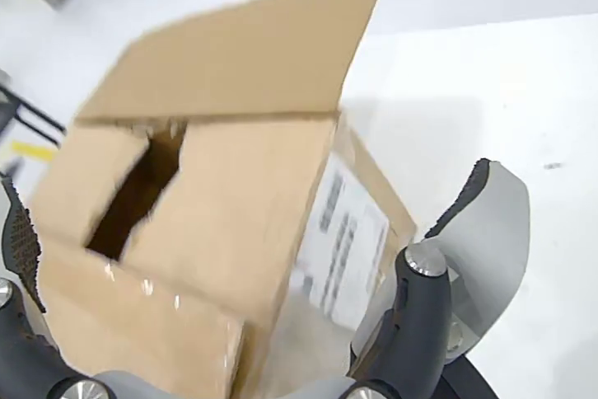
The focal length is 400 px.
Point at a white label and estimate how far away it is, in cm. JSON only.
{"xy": [341, 237], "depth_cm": 21.5}
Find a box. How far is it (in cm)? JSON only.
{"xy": [198, 216], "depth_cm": 23.9}
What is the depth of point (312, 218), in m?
0.194
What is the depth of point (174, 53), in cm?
35.5
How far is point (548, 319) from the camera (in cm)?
23.7
